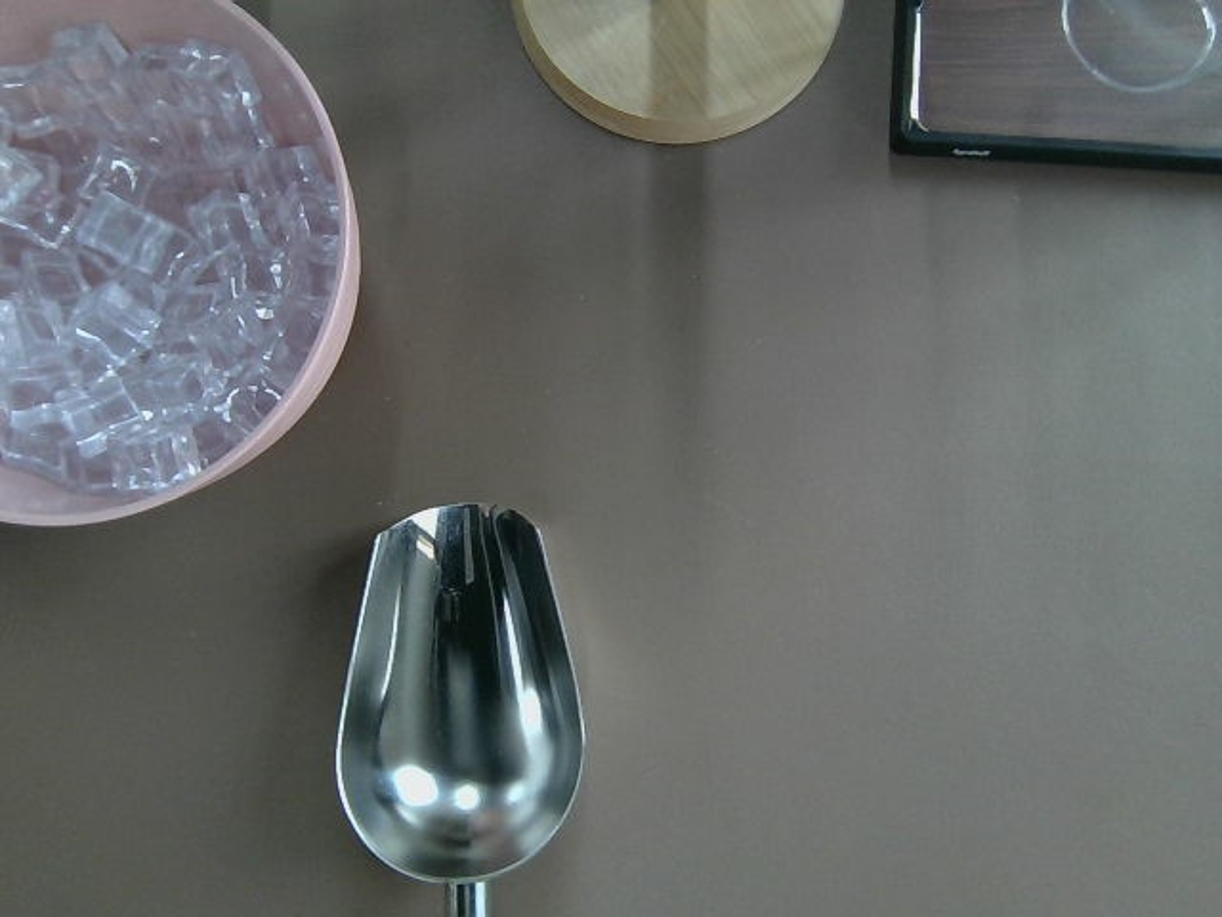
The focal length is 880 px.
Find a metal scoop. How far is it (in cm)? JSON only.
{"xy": [461, 749], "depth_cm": 35.5}
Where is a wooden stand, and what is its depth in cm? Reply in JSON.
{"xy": [663, 71], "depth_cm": 39.0}
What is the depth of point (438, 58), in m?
0.404
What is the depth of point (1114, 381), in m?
0.390
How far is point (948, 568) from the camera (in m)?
0.385
